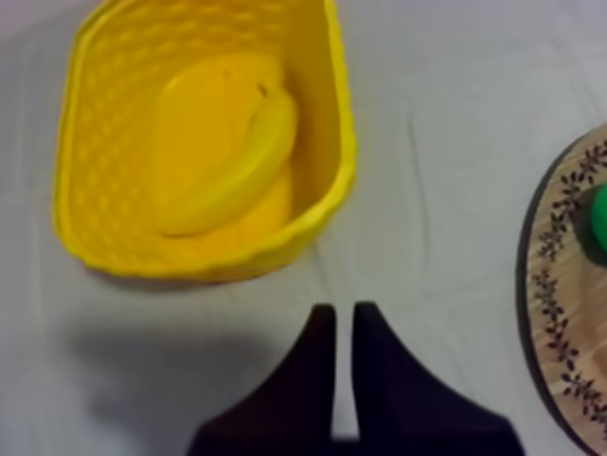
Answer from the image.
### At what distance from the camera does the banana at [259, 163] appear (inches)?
13.3

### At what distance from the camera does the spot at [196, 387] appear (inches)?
13.5

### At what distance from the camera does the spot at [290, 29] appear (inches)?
13.5

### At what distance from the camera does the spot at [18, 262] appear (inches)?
15.3

